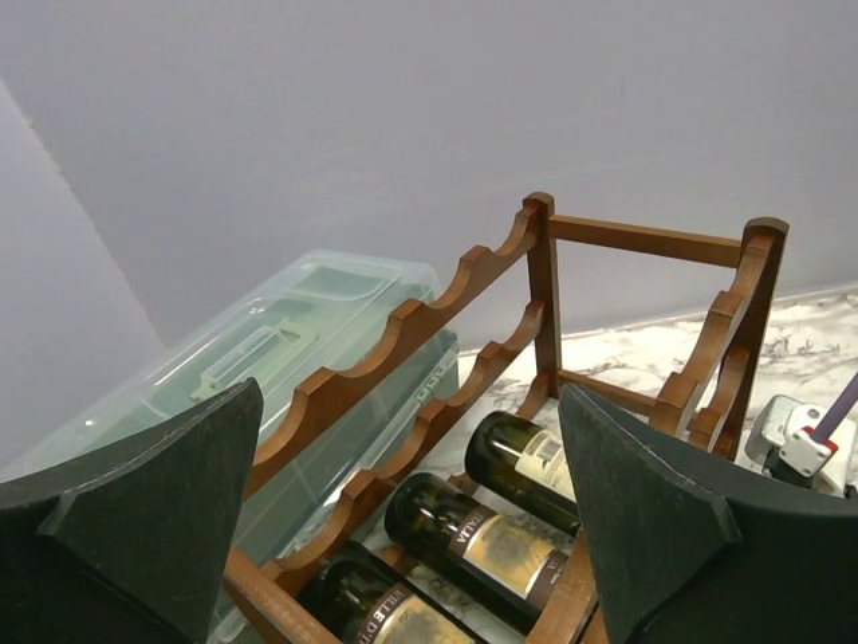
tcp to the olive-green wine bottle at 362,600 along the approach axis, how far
1.8 cm
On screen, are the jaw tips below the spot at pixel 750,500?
no
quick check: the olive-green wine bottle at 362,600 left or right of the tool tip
left
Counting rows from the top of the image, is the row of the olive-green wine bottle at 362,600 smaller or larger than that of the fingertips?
larger
